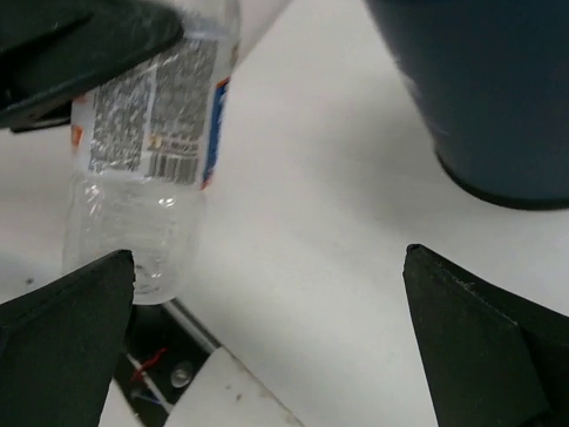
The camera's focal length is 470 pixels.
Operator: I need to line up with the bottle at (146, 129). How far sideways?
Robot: 0.052 m to the left
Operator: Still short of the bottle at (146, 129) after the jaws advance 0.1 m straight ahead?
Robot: No
